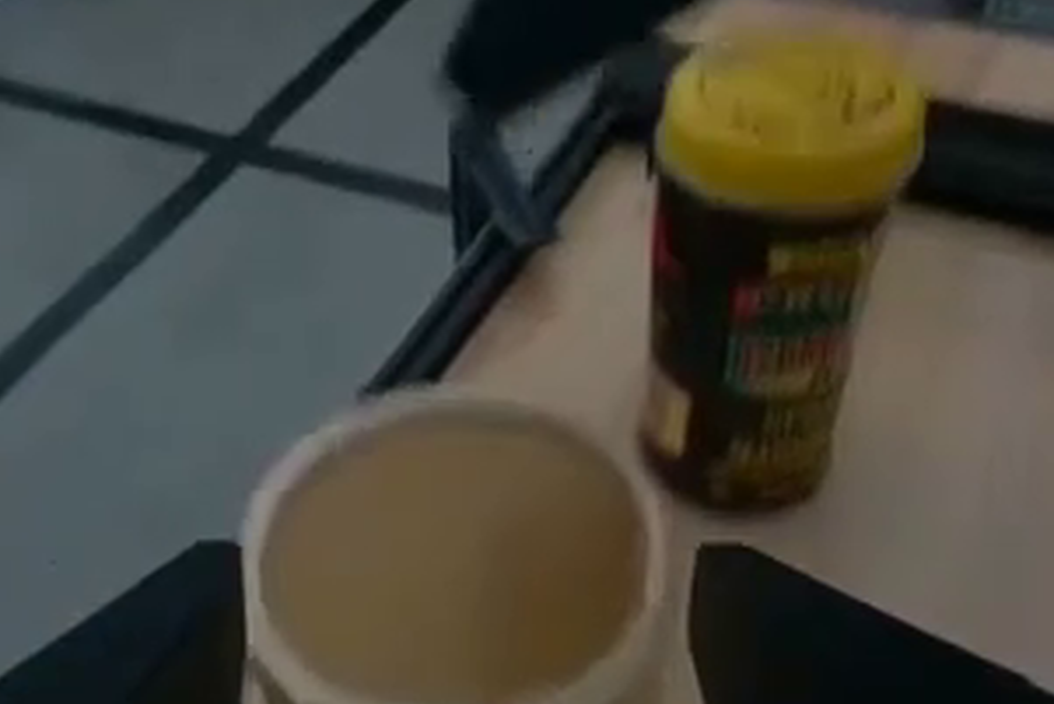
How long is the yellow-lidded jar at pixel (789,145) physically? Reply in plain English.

I'd say 4.4 inches.

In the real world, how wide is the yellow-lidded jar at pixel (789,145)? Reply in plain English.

Roughly 1.7 inches.

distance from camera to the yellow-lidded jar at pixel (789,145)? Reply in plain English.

8.4 inches or so.

